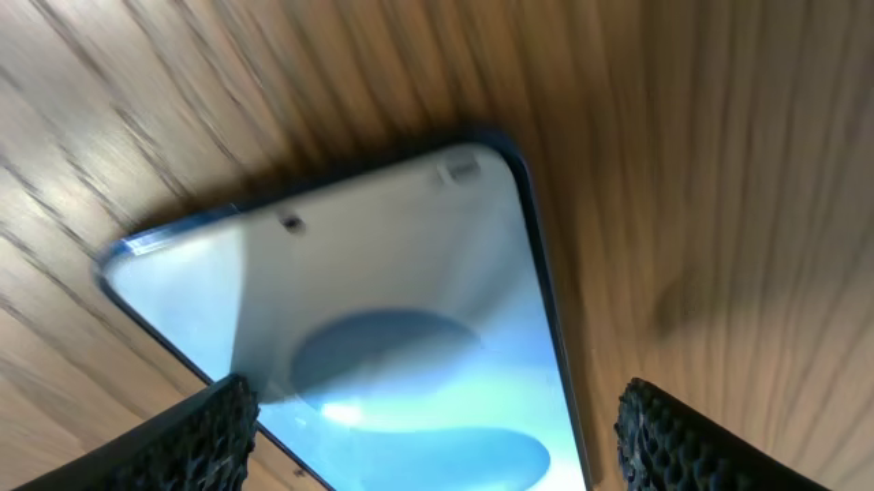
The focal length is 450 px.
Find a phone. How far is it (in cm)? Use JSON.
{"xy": [357, 291], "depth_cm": 8.6}
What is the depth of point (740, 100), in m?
0.072
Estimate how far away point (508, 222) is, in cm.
7.9
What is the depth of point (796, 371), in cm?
12.5
